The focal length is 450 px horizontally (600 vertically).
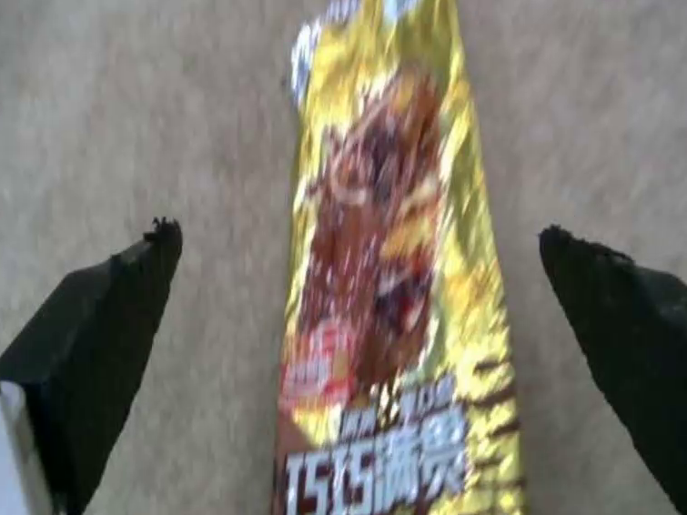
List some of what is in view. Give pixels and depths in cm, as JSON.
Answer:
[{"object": "long yellow-brown snack wrapper", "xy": [390, 274], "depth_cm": 14.5}]

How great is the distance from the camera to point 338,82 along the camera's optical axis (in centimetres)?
17.3

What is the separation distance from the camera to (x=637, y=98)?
0.516ft

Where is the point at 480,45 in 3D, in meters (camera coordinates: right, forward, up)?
(0.055, 0.177, 0.064)

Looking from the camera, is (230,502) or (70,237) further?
(70,237)

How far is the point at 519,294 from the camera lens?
0.146 meters

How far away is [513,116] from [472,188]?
0.036 metres

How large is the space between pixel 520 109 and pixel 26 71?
249 mm

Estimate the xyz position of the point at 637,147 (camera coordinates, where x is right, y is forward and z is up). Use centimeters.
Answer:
(10.0, 15.2, 2.8)

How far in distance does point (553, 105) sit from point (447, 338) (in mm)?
81

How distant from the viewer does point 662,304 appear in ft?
0.286

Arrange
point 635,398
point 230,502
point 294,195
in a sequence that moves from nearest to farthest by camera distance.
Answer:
1. point 635,398
2. point 230,502
3. point 294,195

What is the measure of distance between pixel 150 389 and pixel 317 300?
0.068 metres

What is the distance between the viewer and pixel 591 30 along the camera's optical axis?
0.169 meters

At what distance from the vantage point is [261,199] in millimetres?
176

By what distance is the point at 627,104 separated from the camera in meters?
0.157

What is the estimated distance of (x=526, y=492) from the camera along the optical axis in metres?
0.121

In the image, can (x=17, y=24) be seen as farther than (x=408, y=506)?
Yes
